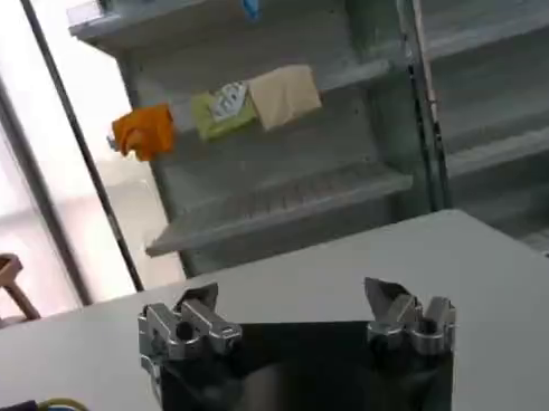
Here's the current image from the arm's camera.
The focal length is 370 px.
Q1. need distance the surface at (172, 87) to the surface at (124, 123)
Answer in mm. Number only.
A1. 425

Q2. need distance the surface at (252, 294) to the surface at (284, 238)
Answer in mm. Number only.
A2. 1006

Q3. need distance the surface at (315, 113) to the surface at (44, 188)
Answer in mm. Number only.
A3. 1389

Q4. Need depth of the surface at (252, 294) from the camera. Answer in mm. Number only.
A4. 561

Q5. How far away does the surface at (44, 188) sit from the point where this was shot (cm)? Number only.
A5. 185.7

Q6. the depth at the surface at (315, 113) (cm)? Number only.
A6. 149.1

